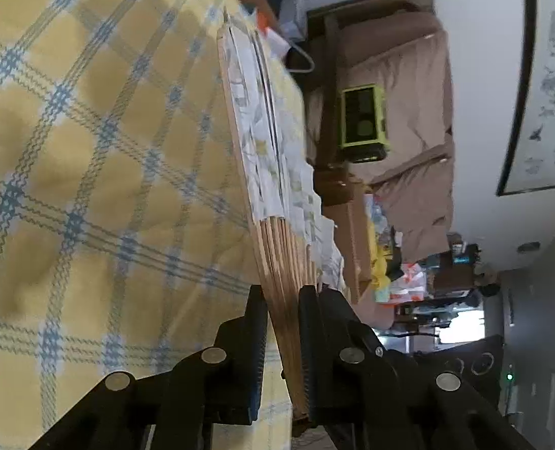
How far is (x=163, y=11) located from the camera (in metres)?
0.146

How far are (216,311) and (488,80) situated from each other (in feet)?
4.849

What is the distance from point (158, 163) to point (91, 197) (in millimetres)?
43

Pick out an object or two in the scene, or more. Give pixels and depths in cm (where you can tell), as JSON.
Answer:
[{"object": "checked cloth", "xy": [29, 141], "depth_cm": 8.5}, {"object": "fan", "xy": [263, 132]}]

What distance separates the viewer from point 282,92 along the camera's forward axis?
0.286 m

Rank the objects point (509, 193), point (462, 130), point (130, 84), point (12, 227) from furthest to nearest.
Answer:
point (509, 193)
point (462, 130)
point (130, 84)
point (12, 227)

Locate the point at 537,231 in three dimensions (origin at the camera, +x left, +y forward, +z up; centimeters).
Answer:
(-268.7, 244.1, -8.6)

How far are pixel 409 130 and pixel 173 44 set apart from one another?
100.4 centimetres

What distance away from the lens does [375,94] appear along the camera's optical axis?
54.6 cm

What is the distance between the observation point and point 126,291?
0.122 metres

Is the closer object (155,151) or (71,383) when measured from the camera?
(71,383)

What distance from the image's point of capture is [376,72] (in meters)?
0.776

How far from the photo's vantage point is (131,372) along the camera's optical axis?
116 millimetres

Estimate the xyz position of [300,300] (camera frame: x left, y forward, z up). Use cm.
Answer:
(-0.8, 11.1, -2.7)

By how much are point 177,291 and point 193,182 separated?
0.060 metres

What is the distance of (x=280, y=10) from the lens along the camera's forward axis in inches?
29.69

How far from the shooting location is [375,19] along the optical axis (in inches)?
31.99

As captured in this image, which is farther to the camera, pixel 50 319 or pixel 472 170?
pixel 472 170
